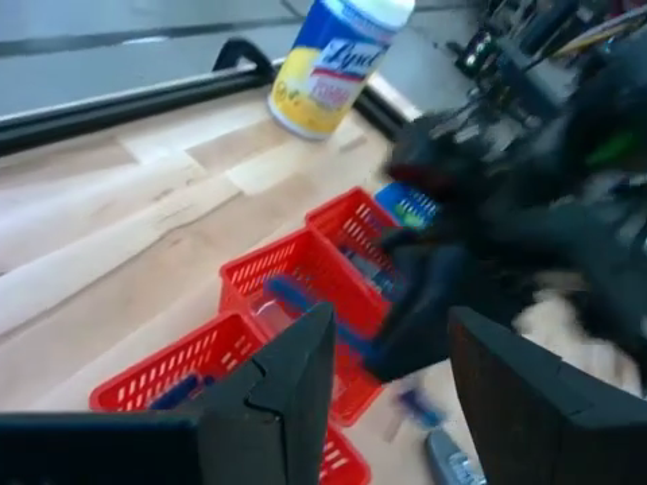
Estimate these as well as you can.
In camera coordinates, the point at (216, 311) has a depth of 40.4 centimetres.
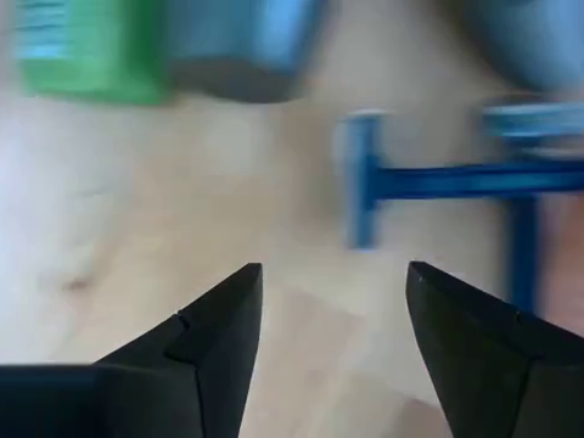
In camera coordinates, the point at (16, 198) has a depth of 13.1 centimetres.
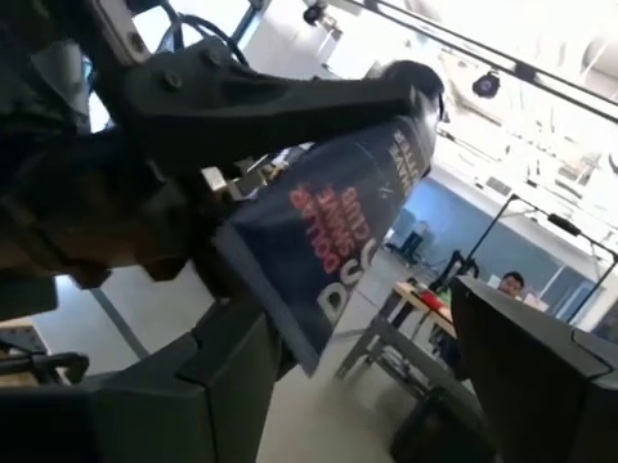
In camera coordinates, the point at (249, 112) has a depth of 13.8 centimetres.
